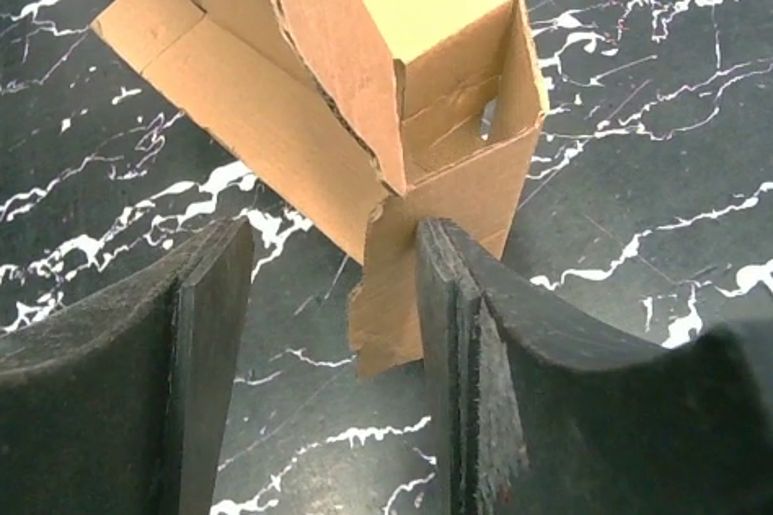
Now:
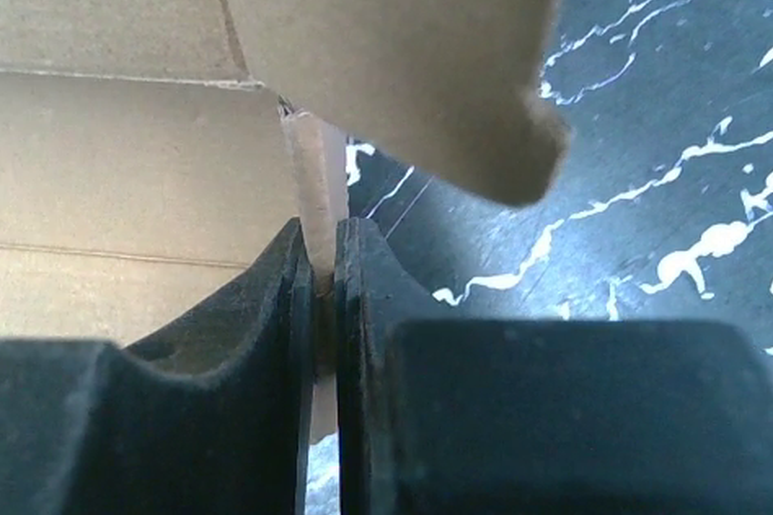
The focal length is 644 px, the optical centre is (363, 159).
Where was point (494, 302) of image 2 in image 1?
[587, 290]
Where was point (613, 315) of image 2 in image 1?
[694, 312]
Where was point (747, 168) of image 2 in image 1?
out of view
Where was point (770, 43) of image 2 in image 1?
out of view
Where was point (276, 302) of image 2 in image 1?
on the gripper
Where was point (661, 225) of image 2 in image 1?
[739, 241]
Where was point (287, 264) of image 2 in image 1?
on the gripper
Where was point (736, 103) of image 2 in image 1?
out of view
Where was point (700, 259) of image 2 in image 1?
out of view
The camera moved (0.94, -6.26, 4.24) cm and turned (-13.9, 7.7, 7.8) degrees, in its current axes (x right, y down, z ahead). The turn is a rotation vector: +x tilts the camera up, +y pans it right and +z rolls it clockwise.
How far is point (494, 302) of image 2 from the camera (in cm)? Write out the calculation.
Match in image 1: (587, 290)
Lens distortion: small
Corrected for the turn = (587, 290) rotated by (13.9, -7.7, -7.8) degrees = (496, 106)
Disparity in y = 106 - 302 = -196 px
Pixels from centre = 106 - 159 = -53 px
Depth = (focal length · move down - pixels from centre · move ahead) / disparity = (644 · (-6.26) - (-53) · 4.24) / (-196) = (-4031.44 - (-224.72)) / (-196) = -3806.72 / (-196) = 19.4 cm
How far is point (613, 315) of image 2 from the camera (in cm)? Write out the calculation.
Match in image 1: (694, 312)
Lens distortion: small
Corrected for the turn = (694, 312) rotated by (13.9, -7.7, -7.8) degrees = (592, 112)
Disparity in y = 112 - 315 = -203 px
Pixels from centre = 112 - 159 = -47 px
Depth = (focal length · move down - pixels from centre · move ahead) / disparity = (644 · (-6.26) - (-47) · 4.24) / (-203) = (-4031.44 - (-199.28)) / (-203) = -3832.16 / (-203) = 18.9 cm
